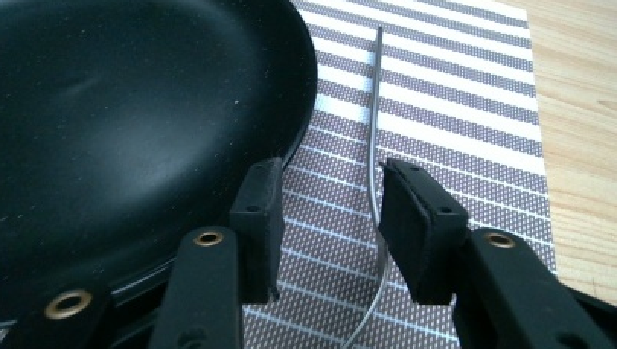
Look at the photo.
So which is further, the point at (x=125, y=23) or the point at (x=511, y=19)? the point at (x=511, y=19)
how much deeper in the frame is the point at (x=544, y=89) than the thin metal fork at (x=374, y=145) 39 millimetres
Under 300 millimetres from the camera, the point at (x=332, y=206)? yes
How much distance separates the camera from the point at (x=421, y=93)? 185 millimetres
